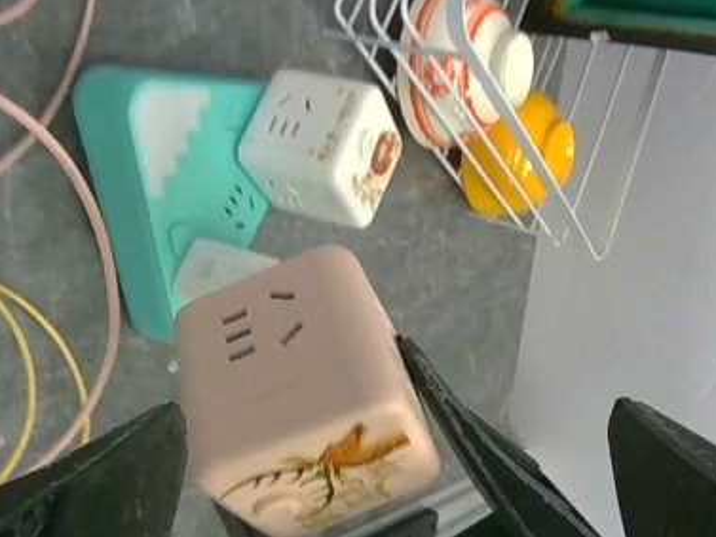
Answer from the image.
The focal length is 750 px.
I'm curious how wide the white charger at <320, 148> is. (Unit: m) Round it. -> 0.08m
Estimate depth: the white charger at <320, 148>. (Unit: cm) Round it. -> 34cm
